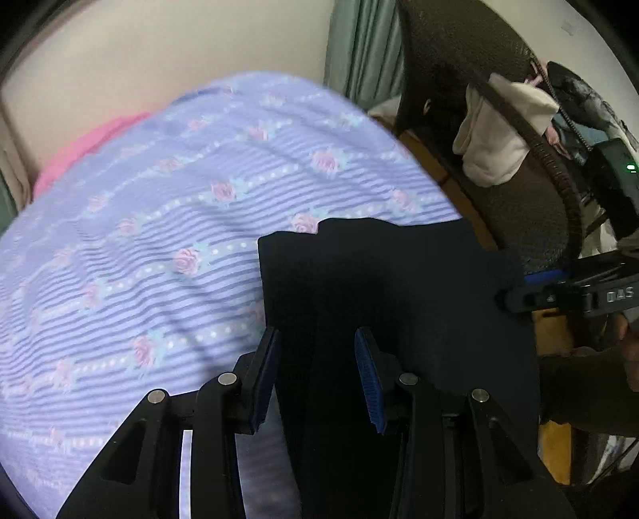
Does the camera see the lilac flowered sheet at x=168, y=248 at a greater distance than the white cloth at x=495, y=148? (Y/N)
N
Say the depth of the spot at pixel x=265, y=80. Measure in inches.
9.0 in
Work out how far the dark wicker chair at x=515, y=192 is from the camera's viewpoint. Measure in inches.
15.0 in
Camera distance of the spot at pixel x=454, y=169? Measure in inches.
15.7 in
Please report the distance between the lens and the spot at pixel x=153, y=208. Measure in inches.
6.0 in
please estimate depth for the spot at pixel x=174, y=334
Measure in inches.
4.8 in
Does the spot at pixel x=510, y=197 lie beyond 35 in of the camera? (Y/N)
N
Along the viewing direction, how far away is the spot at pixel x=417, y=241? Measure in inches.
6.6 in
